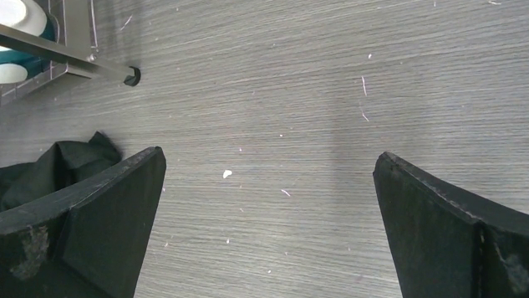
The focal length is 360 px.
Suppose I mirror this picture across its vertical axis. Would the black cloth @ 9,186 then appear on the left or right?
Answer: Right.
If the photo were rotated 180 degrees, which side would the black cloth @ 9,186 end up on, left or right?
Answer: Right.
